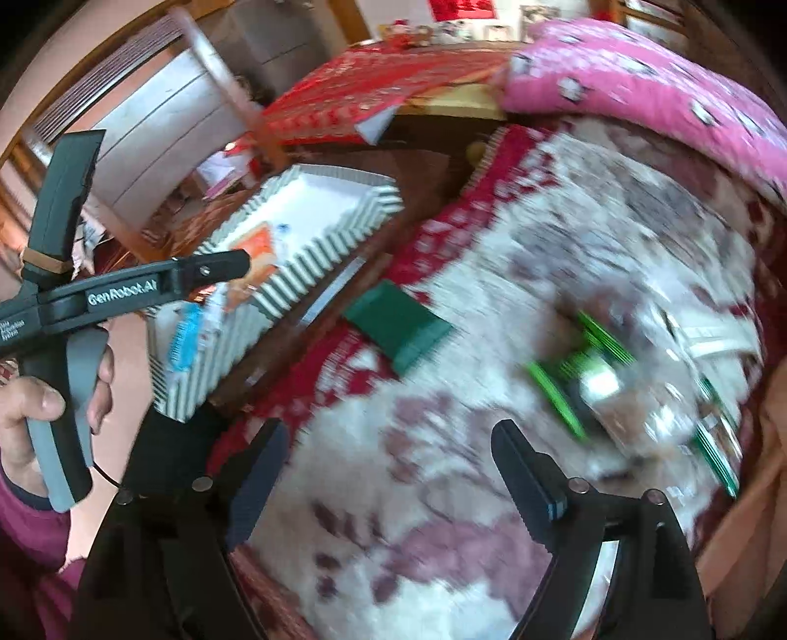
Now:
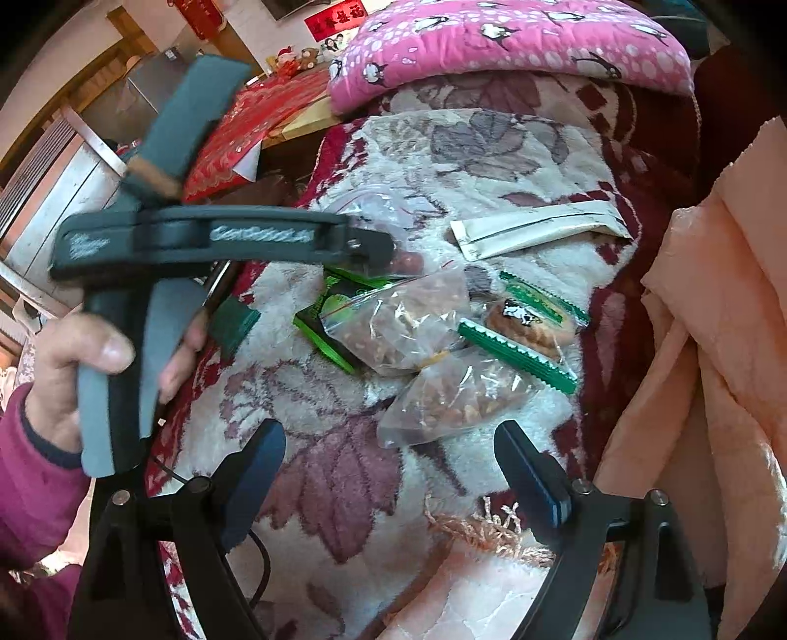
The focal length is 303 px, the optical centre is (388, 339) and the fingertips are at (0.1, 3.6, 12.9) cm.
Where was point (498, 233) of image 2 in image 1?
[700, 334]
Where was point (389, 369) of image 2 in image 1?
[629, 451]
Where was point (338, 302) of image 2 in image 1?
[595, 367]
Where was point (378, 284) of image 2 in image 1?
[623, 356]
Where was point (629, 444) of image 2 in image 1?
[726, 537]
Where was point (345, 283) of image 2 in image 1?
[597, 344]
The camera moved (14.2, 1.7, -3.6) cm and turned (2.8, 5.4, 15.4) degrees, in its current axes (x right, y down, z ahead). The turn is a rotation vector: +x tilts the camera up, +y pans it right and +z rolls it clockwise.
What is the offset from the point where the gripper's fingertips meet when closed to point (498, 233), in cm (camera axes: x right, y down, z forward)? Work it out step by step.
Same point in image 1: (700, 334)
Lens distortion: too large to triangulate
Depth ≈ 19.9 cm
Right of the camera ≈ 7.9 cm
Down from the camera ≈ -7.7 cm
From the fingertips = (right, down, depth) - fingertips = (7.9, -7.7, 19.9) - (0.1, 3.6, 12.9) = (7.8, -11.3, 7.0) cm
Between the fingers? no
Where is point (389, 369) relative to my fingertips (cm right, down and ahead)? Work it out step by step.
Same point in image 1: (629, 451)
Lens distortion: too large to triangulate
Depth ≈ 17.0 cm
Right of the camera = (x - centre x) × depth / focal length = (389 - 388) × 17.0 / 303 = 0.1 cm
Down from the camera = (y - centre y) × depth / focal length = (369 - 339) × 17.0 / 303 = 1.7 cm
From the fingertips = (right, down, depth) - fingertips = (0.1, 1.7, 17.0) - (0.1, 3.6, 12.9) = (0.0, -1.9, 4.1) cm
Between the fingers? no
